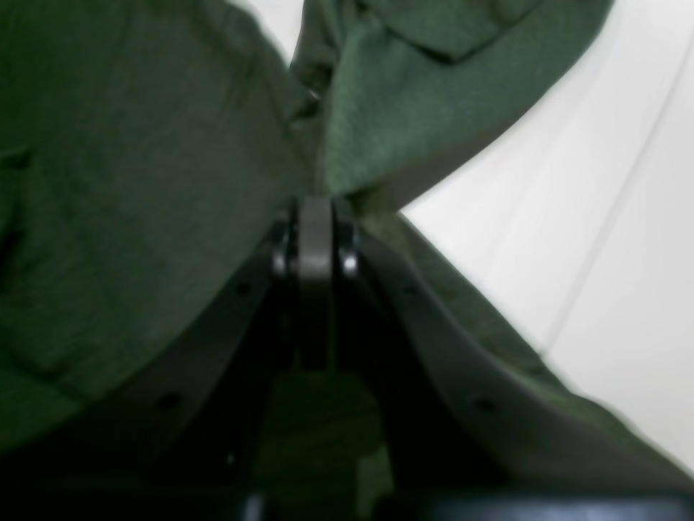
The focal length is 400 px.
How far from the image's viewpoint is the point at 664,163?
234 mm

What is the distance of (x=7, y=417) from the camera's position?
0.251 m

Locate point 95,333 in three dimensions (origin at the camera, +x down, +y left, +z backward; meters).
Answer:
(0.047, 0.164, -0.248)

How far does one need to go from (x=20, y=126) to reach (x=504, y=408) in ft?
1.077

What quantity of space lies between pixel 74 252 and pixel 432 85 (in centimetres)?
24.4

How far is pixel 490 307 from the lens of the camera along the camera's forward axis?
0.238 metres

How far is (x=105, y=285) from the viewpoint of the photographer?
0.817ft

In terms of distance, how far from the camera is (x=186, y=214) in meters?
0.247

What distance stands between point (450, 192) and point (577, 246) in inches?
3.11

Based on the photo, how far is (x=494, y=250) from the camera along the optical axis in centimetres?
23.9

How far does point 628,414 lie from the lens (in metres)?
0.234

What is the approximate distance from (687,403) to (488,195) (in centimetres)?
16.1

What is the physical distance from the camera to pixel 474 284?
239 mm

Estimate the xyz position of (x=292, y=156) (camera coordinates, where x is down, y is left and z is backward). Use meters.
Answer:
(-0.064, 0.034, -0.244)

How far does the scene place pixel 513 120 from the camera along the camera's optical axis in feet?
0.762

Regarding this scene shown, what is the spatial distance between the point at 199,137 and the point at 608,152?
24.5 centimetres

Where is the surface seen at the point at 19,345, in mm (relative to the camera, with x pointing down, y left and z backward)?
(57, 220, -251)
